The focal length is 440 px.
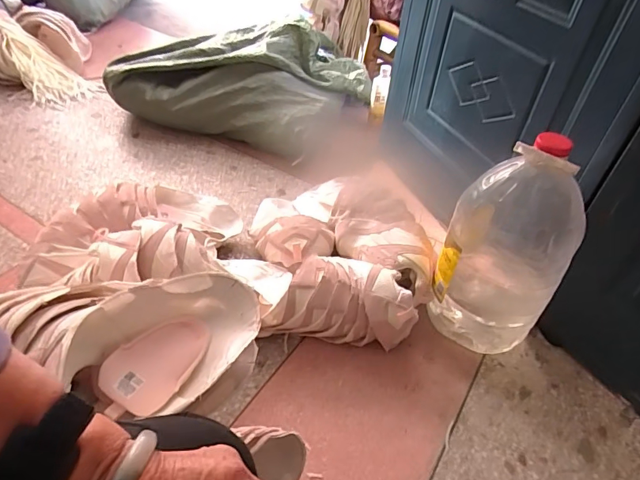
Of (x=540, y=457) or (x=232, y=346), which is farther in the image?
(x=540, y=457)

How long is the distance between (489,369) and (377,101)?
878mm

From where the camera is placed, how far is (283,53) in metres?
1.272

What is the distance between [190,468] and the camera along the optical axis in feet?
0.896

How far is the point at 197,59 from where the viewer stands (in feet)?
4.026

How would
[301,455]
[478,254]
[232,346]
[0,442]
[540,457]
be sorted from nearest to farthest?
[0,442]
[232,346]
[301,455]
[540,457]
[478,254]

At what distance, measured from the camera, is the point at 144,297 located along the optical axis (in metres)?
0.506

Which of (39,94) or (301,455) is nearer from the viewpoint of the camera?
(301,455)

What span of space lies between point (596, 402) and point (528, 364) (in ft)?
0.400

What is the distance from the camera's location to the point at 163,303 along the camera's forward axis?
1.706 feet

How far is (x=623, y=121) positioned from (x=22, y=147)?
4.480ft

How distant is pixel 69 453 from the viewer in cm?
24.4

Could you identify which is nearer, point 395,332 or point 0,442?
point 0,442

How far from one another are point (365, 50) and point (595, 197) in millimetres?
1138

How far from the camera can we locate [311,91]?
127.2 centimetres

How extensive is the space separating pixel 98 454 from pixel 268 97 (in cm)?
111.3

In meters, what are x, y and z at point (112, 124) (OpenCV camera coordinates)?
(-0.626, -0.349, 1.335)

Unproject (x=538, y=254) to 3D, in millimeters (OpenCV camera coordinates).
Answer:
(330, 22, 667)

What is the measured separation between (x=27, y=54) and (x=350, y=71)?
3.306 feet

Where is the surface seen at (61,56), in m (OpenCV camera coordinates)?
(-0.883, -0.627, 1.516)

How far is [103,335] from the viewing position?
0.496 meters

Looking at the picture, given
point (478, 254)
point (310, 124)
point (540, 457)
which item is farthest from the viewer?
point (310, 124)

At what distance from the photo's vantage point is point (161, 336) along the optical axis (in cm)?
52.3
